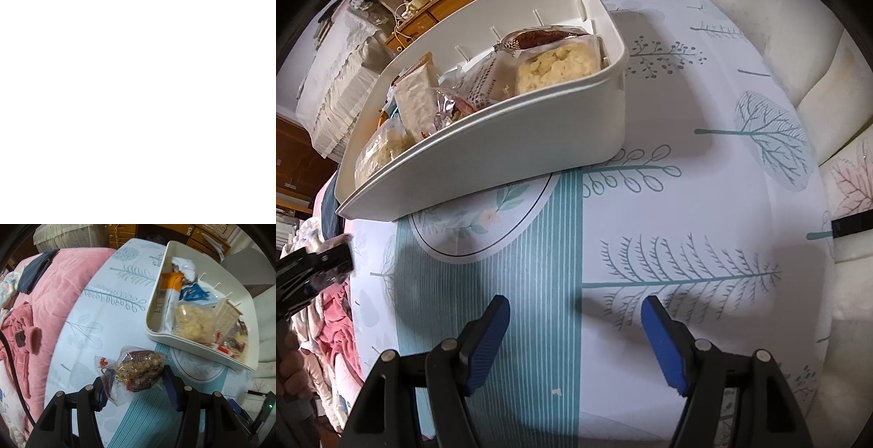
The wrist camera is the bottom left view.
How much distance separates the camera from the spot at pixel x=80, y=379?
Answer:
7.4 inches.
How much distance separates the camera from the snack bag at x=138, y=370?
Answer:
4.0 inches.
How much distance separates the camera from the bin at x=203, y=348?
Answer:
4.9 inches.
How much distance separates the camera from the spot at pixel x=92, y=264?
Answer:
14.9 inches.
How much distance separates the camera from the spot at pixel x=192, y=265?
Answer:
6.6 inches.
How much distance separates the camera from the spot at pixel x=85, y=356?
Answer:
7.7 inches.
